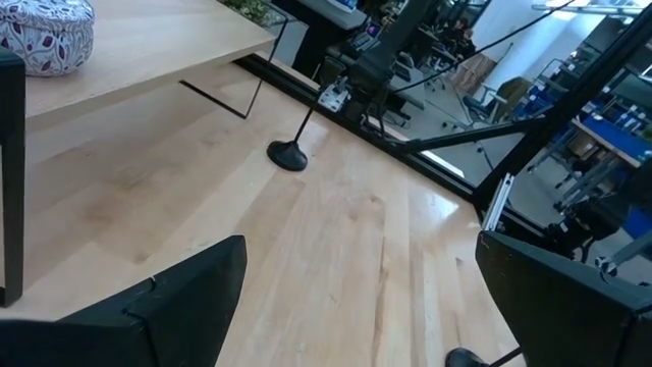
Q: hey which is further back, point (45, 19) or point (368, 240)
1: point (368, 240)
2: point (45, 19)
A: 1
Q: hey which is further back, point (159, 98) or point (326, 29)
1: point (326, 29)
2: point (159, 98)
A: 1
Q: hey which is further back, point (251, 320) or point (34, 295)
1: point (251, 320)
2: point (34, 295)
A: 1
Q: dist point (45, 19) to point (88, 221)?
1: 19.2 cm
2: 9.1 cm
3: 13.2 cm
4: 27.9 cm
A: 1
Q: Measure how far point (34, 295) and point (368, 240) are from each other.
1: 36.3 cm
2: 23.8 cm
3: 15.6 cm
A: 1
